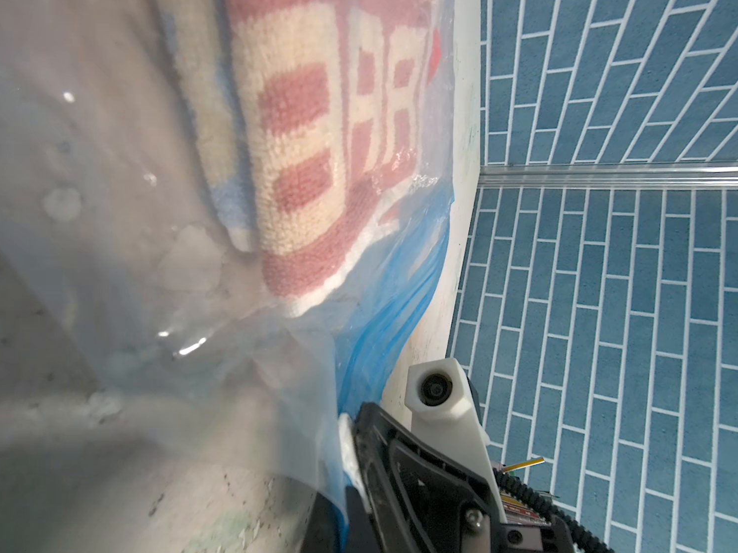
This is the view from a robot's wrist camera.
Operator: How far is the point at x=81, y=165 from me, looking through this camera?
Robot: About 5.9cm from the camera.
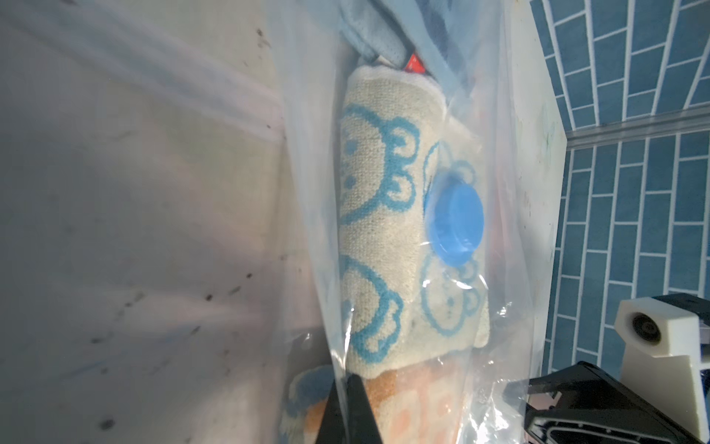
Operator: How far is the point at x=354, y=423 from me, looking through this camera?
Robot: About 7.1cm from the camera.
